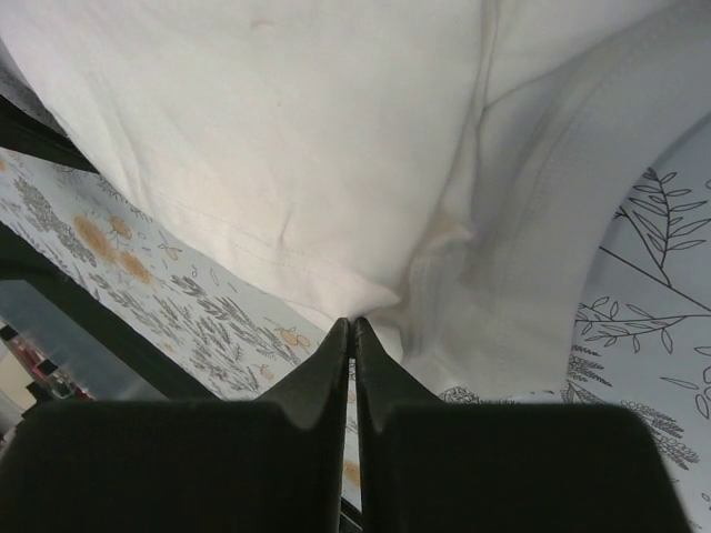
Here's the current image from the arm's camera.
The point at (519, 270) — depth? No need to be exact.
0.14 metres from the camera.

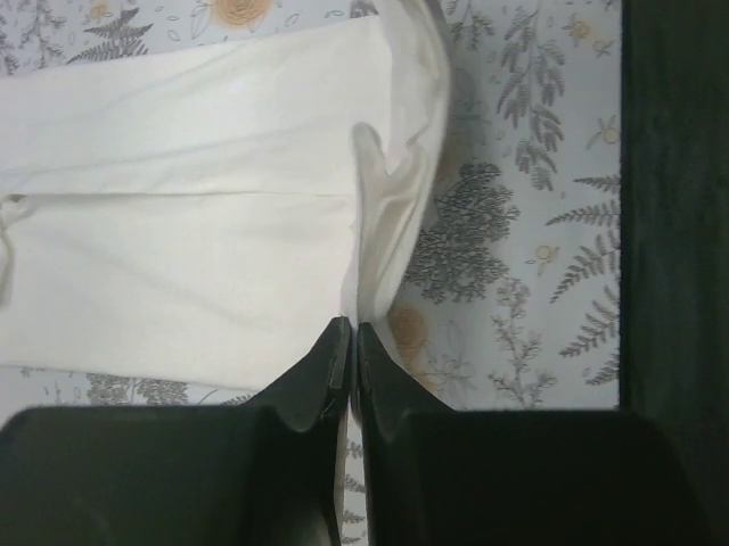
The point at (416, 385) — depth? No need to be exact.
0.09 metres from the camera.

